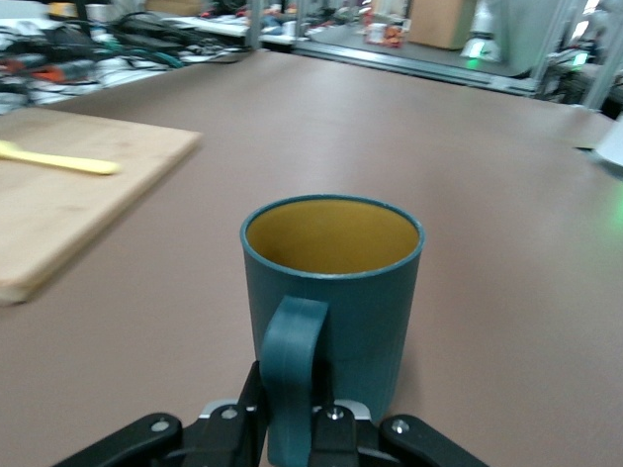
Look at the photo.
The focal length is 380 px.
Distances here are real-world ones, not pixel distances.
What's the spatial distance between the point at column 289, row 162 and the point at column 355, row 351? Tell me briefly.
The distance is about 0.392 m.
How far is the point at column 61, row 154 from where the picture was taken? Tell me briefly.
It's roughly 0.404 m from the lens.
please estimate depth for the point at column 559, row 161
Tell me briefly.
Close to 0.691 m.
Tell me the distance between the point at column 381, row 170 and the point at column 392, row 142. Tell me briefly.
Straight line: 0.142 m.
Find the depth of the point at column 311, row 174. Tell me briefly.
About 0.487 m from the camera.
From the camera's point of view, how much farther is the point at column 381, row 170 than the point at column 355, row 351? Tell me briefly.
Close to 0.387 m.
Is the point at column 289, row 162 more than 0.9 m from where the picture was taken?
no
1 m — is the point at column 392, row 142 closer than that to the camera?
yes
